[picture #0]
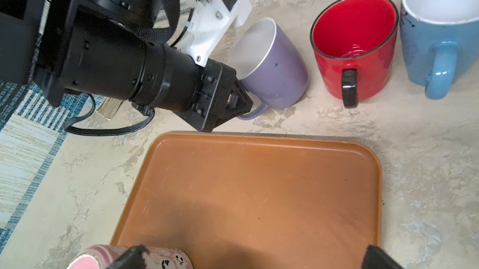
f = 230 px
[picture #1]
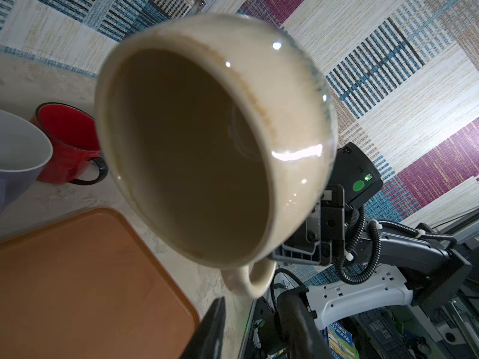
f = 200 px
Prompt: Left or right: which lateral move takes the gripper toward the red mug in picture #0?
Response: right

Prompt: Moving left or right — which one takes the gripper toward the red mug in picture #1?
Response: left

